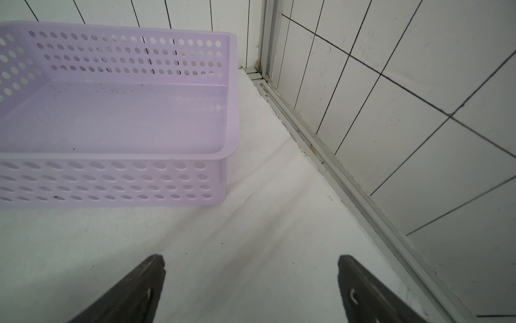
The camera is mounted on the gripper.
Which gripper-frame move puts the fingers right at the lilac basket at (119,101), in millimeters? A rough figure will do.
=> 221 left, 37 up, 244 forward
